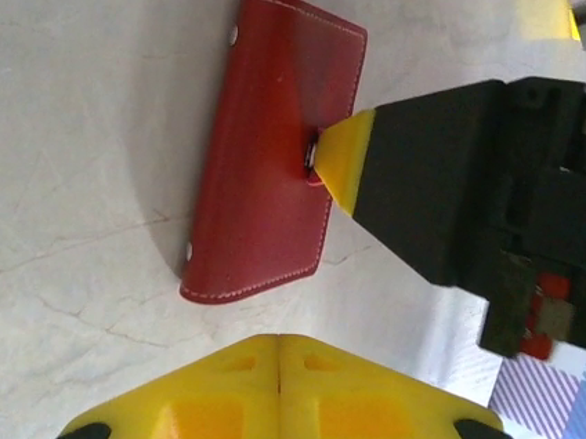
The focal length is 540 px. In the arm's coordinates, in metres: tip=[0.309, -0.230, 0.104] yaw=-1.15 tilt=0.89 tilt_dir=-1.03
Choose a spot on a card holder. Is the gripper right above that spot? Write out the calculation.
Card holder: pixel (261, 171)
Going straight down, the gripper lands at: (30, 223)
Offset right in the picture: about 0.075 m
Offset up in the picture: about -0.006 m, after correcting for the viewing angle (in raw pixels, the point is above the landing spot)
Picture right, in the arm's axes = (cos(yaw), sin(yaw)) = (cos(-1.15), sin(-1.15)) = (0.408, -0.913)
Picture up, in the arm's axes = (-sin(yaw), cos(yaw)) = (0.913, 0.408)
Move = offset right * picture right + offset up * picture up = 0.075 * (0.408, -0.913) + (-0.006) * (0.913, 0.408) = (0.025, -0.071) m
Goal = tip + move = (0.309, -0.230) + (0.025, -0.071) = (0.334, -0.301) m
Distance to move = sqrt(0.025^2 + (-0.071)^2) = 0.075 m
Lined up (within 0.02 m)? 0.075 >= 0.02, so no
